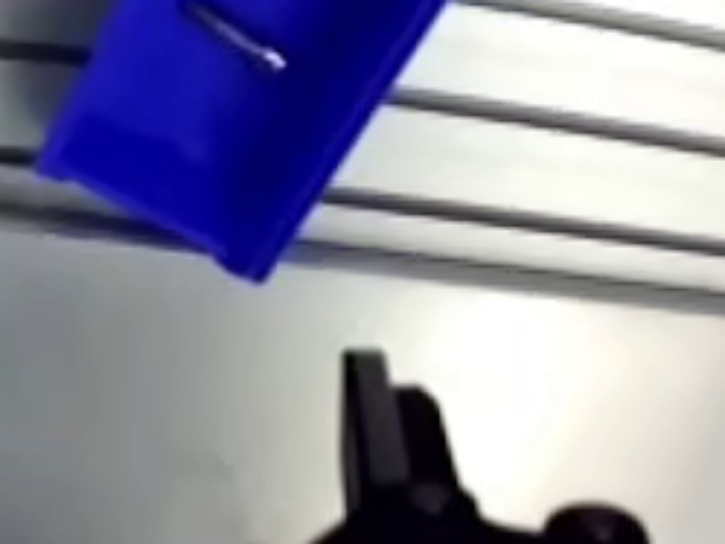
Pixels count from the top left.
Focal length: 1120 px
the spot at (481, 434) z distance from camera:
55 cm
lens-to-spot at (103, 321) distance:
51 cm
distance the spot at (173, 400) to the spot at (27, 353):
7 cm
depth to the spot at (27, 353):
51 cm
